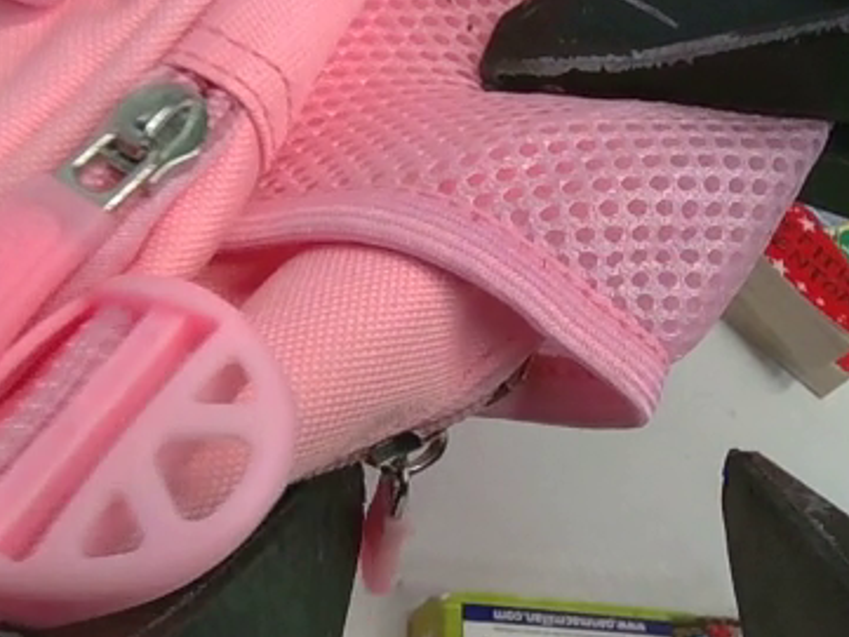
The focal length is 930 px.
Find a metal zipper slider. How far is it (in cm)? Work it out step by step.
Position in the image: (142, 142)
Opposite edges: (90, 197), (201, 86)
Apparent size = √((201 − 90)² + (197 − 86)²) = 157 px
Physical size ≈ 1.8 cm
Distance = focal length × physical size ÷ apparent size = 930 × 1.8 ÷ 157 = 10.7 cm
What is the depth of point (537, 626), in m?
0.253
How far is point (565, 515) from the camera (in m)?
0.309
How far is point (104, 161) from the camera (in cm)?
9.8
